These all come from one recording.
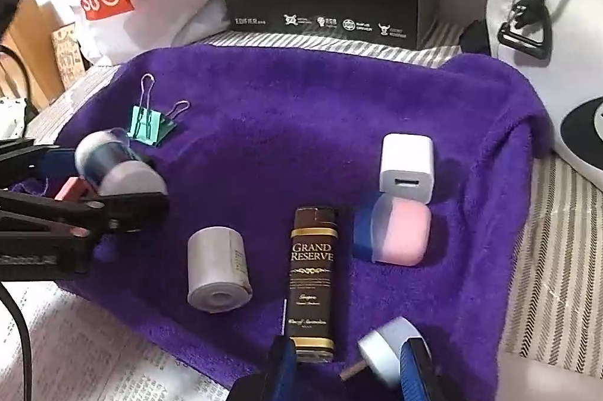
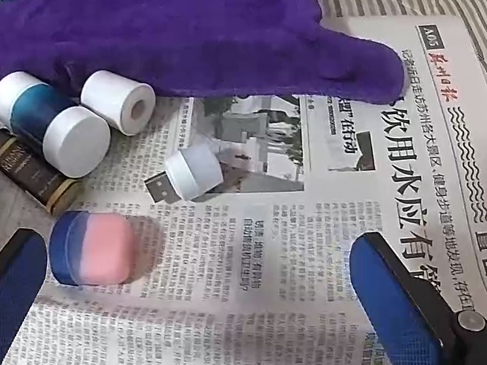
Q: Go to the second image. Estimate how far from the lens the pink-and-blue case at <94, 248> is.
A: 17 centimetres
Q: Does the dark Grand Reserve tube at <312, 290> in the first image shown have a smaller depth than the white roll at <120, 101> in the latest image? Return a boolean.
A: true
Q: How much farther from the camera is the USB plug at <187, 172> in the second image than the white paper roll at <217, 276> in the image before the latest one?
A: 3 centimetres
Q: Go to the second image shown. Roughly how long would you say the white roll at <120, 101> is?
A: 4 centimetres
